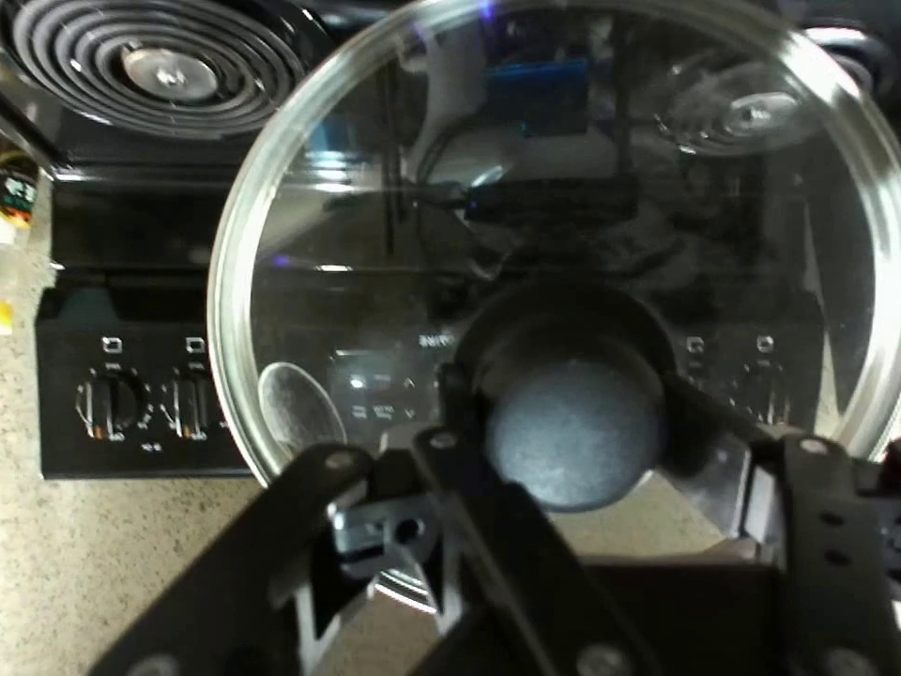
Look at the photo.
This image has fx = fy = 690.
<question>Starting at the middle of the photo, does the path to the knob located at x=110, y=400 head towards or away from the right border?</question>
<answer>away from</answer>
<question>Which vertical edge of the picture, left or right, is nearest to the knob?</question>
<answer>left</answer>
